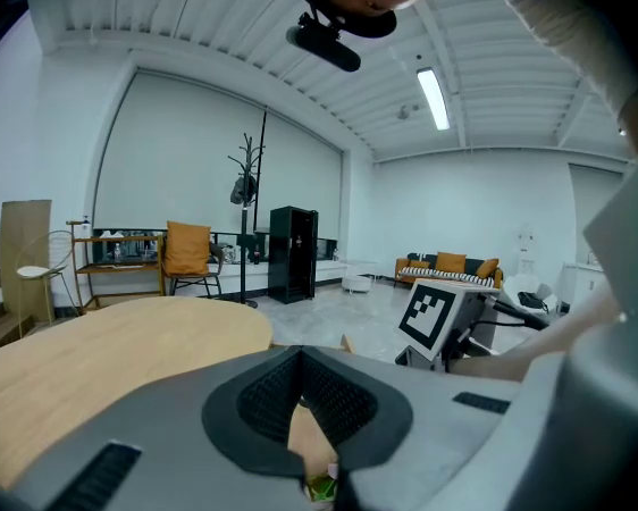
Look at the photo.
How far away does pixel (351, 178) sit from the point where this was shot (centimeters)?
315.8 cm.
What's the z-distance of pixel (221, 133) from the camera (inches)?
About 63.4 in from the camera.
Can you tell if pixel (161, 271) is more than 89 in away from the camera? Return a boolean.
False
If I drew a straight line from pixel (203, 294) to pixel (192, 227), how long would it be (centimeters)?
approx 68.4 cm
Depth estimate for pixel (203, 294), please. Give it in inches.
Around 59.3 in.
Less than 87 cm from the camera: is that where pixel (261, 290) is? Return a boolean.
False
